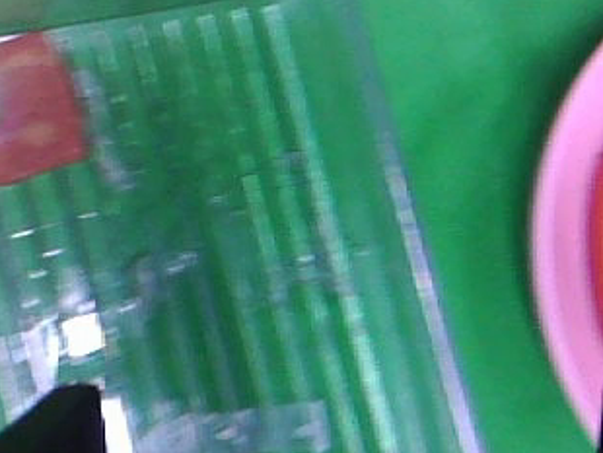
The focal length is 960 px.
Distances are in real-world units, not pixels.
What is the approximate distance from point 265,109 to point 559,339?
115 millimetres

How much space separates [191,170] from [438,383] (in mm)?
100

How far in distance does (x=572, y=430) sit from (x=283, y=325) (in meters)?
0.10

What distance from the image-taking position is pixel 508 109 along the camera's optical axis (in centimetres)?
31.6

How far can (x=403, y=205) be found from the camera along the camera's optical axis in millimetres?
264

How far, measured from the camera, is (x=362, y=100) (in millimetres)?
283

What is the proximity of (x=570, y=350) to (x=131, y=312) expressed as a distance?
0.13 m

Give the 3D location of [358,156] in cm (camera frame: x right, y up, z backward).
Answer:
(1.8, 2.2, -29.6)

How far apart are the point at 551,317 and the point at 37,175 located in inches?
6.31

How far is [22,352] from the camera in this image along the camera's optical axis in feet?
0.96

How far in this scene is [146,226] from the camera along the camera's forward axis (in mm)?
299

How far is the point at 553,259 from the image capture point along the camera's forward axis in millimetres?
290

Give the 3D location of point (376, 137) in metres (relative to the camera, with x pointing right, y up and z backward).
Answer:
(0.021, 0.025, -0.269)

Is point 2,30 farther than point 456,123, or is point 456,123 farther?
point 456,123

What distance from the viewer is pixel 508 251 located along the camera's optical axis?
0.31 metres

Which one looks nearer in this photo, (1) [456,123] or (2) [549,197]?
(2) [549,197]

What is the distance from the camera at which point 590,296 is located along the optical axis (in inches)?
12.09

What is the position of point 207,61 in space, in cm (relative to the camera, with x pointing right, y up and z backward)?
(-3.0, 5.2, -30.3)

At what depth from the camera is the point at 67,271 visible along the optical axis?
11.63 inches

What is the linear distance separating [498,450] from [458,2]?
14.8cm

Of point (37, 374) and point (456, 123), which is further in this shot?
point (456, 123)
